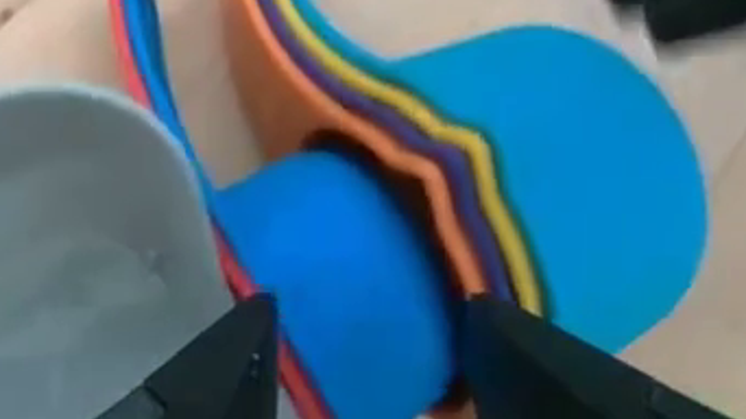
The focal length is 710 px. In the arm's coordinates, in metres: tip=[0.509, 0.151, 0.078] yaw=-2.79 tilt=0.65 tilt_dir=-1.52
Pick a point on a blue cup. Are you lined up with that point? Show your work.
Blue cup: at (341, 291)
Spot straight below the gripper: (348, 348)
Gap right in the picture ≈ -0.002 m
Gap up in the picture ≈ 0.010 m
Picture right, in the arm's axes = (cos(yaw), sin(yaw)) = (cos(-2.79), sin(-2.79)) = (-0.939, -0.344)
Picture up, in the arm's axes = (-sin(yaw), cos(yaw)) = (0.344, -0.939)
Move = gap right × picture right + gap up × picture up = -0.002 × (-0.939, -0.344) + 0.010 × (0.344, -0.939) = (0.005, -0.009) m
Goal = tip + move = (0.509, 0.151) + (0.005, -0.009) = (0.514, 0.142) m
Length of the move = √(0.005² + (-0.009)²) = 0.010 m
Lined up (within 0.02 m)? 0.010 < 0.02, so yes
